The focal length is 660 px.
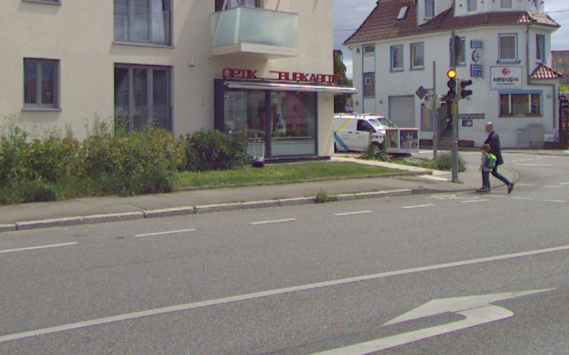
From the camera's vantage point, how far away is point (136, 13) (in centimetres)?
1889

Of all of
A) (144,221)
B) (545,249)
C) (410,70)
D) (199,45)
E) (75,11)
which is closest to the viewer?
(545,249)

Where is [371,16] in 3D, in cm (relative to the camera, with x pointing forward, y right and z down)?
(4873, 633, -1136)

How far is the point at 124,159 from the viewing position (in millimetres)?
13549

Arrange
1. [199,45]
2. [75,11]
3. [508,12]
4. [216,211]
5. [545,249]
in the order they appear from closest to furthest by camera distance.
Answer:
[545,249] → [216,211] → [75,11] → [199,45] → [508,12]

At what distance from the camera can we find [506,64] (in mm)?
42056

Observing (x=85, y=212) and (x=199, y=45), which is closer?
(x=85, y=212)

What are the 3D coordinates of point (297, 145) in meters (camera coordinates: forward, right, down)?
(23.35, 0.42, -1.11)

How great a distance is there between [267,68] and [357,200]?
912cm

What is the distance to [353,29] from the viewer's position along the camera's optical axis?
49.5m

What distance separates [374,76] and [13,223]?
40681 millimetres

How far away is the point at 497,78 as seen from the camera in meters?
42.2

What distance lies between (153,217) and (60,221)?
1.47 meters

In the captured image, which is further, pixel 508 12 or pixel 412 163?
pixel 508 12

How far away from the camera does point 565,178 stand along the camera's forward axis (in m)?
20.3

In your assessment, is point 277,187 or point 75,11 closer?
point 277,187

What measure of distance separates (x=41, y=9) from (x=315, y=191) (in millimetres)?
8628

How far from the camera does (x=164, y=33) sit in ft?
63.9

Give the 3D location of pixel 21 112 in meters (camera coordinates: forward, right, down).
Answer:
(16.36, -6.80, -1.59)

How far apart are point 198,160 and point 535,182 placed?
9249mm

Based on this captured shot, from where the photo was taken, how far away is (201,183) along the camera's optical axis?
14724 mm

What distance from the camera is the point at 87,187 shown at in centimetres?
1284

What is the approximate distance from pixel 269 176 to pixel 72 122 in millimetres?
5616
